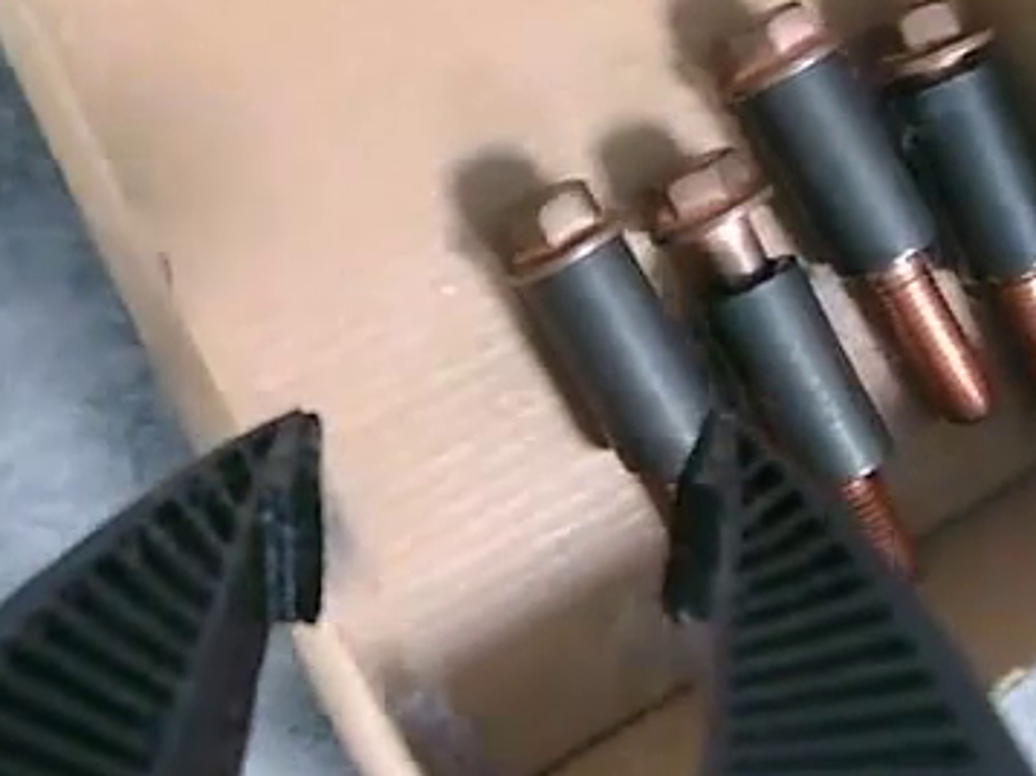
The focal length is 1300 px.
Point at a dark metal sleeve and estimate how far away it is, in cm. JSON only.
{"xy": [831, 163], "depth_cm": 20.7}
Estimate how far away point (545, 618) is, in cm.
20.4
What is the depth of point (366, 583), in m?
0.20
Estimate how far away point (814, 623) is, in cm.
9.5
